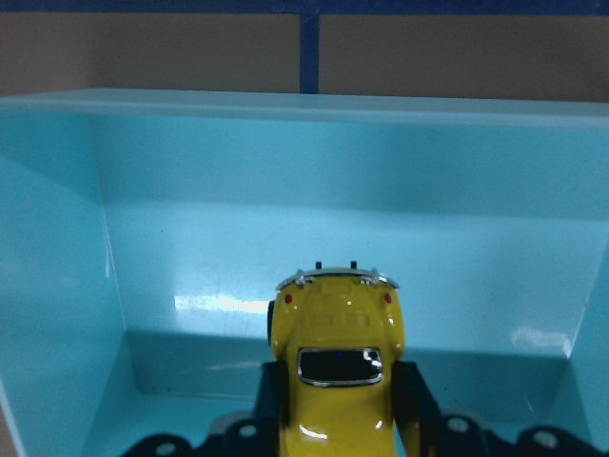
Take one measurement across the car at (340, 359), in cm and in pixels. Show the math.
Physical size ≈ 4.0 cm
Edge pixels: (277, 359), (398, 359)
Size in pixels = 398 − 277 = 121 px
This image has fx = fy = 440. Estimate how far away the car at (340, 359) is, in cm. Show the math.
Depth = focal length × physical size ÷ size in pixels = 440 × 4.0 ÷ 121 = 14.5 cm
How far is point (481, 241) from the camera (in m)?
0.26
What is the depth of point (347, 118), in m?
0.14
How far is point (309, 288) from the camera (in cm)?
14.9
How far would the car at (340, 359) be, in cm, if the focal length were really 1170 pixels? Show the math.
Depth = focal length × physical size ÷ size in pixels = 1170 × 4.0 ÷ 121 = 38.7 cm
